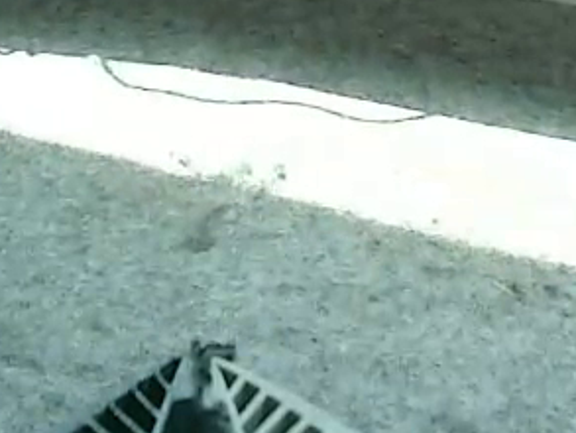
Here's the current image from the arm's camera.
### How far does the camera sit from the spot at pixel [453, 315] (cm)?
That's 32.1 centimetres.

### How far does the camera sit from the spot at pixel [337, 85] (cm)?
That's 41.2 centimetres.

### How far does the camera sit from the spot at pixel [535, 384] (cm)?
That's 30.4 centimetres.

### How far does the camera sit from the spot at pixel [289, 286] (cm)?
That's 32.2 centimetres.

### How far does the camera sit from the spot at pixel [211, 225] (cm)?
That's 33.9 centimetres.

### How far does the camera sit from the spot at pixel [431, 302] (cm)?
That's 32.4 centimetres.

